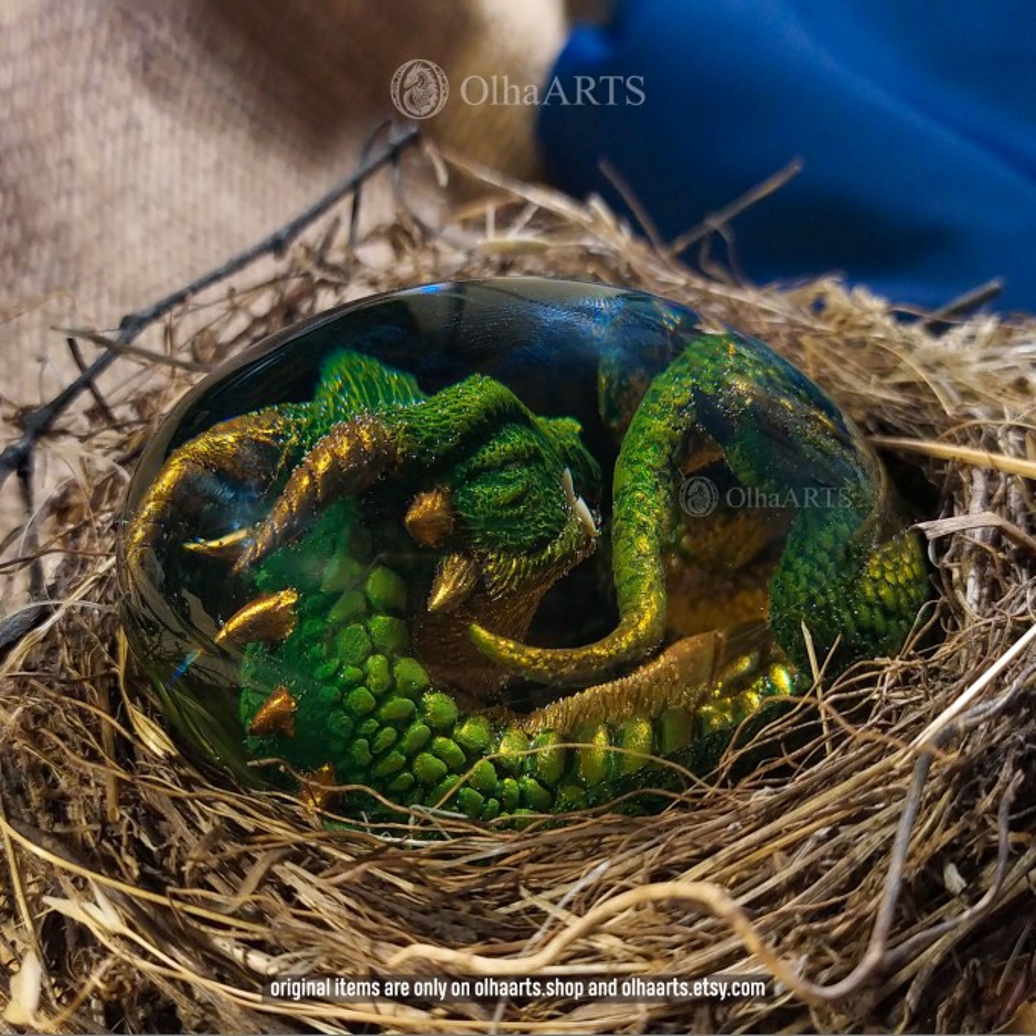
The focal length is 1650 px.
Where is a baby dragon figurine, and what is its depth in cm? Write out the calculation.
Pixel: (505, 547)
Endpoints: (127, 578), (895, 517)
Apparent span = √((895 - 127)² + (578 - 517)²) = 770 px
Real span ≈ 5.9 cm
Distance = focal length · real span / apparent span = 1650 · 5.9 / 770 = 12.6 cm
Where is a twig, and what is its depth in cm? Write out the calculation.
Pixel: (735, 207)
Endpoints: (665, 253), (803, 163)
Apparent span = √((803 - 665)² + (253 - 163)²) = 165 px
Real span ≈ 2.1 cm
Distance = focal length · real span / apparent span = 1650 · 2.1 / 165 = 21.0 cm
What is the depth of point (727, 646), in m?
0.127
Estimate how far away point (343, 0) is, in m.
0.216
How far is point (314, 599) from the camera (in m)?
0.121
